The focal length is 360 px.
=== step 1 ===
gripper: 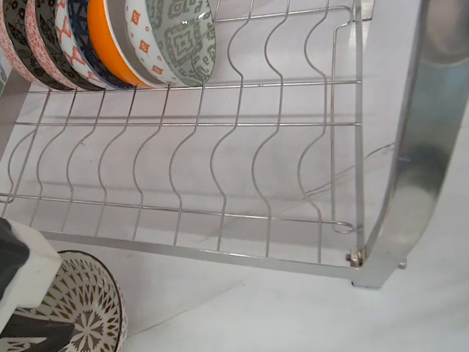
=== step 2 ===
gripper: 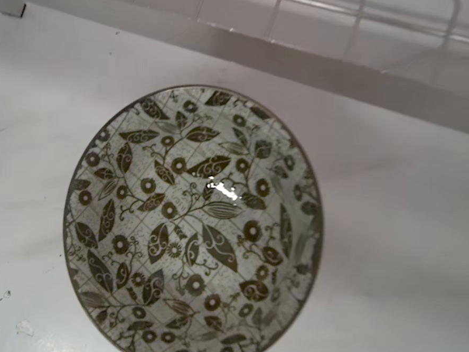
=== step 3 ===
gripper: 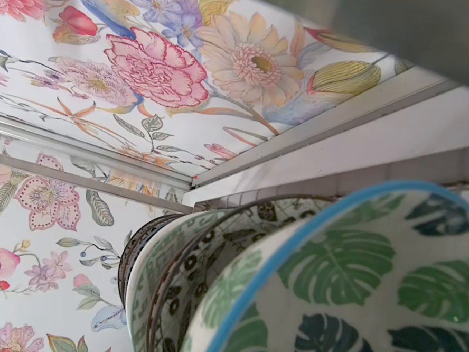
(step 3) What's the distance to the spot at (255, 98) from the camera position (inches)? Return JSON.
{"estimate_in": 16.2}

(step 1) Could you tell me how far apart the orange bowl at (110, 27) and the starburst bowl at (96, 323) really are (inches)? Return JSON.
{"estimate_in": 8.7}

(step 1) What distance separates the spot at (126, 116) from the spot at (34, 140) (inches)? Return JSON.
{"estimate_in": 5.1}

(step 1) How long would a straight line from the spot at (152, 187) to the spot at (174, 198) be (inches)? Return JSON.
{"estimate_in": 1.1}

